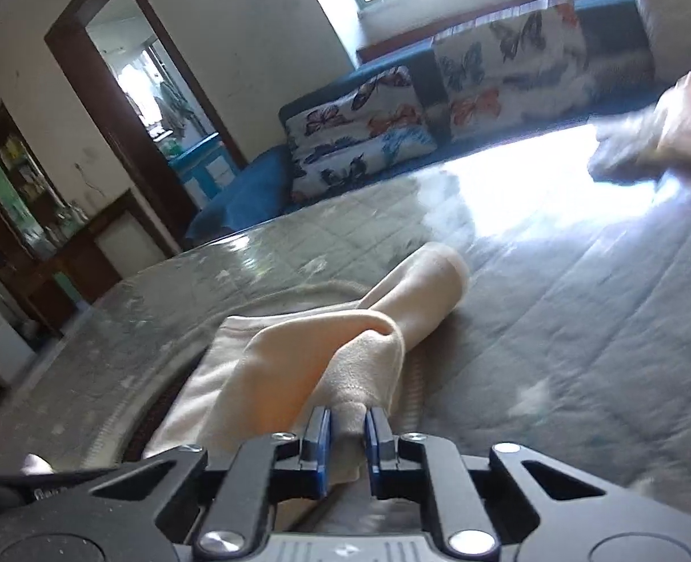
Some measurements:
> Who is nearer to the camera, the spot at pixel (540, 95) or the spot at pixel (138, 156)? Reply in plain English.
Of the spot at pixel (540, 95) and the spot at pixel (138, 156), nearest the camera position is the spot at pixel (540, 95).
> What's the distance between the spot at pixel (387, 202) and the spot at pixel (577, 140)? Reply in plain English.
The spot at pixel (387, 202) and the spot at pixel (577, 140) are 20.2 centimeters apart.
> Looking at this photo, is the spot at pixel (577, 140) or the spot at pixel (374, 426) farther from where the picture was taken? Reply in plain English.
Of the pair the spot at pixel (577, 140) and the spot at pixel (374, 426), the one farther out is the spot at pixel (577, 140).
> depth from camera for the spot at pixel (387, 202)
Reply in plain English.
In this image, the depth of the spot at pixel (387, 202) is roughly 42.6 centimeters.
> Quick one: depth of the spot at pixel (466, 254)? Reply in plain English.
Looking through the camera, the spot at pixel (466, 254) is about 28.6 centimeters away.
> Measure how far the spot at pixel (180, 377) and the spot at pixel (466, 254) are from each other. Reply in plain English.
Taking depth into account, the spot at pixel (180, 377) and the spot at pixel (466, 254) are 25.4 centimeters apart.
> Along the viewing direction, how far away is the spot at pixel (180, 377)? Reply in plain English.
The distance between the lens and the spot at pixel (180, 377) is 34.3 centimeters.
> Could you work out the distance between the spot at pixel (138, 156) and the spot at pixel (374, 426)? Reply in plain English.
The spot at pixel (138, 156) and the spot at pixel (374, 426) are 290.8 centimeters apart.
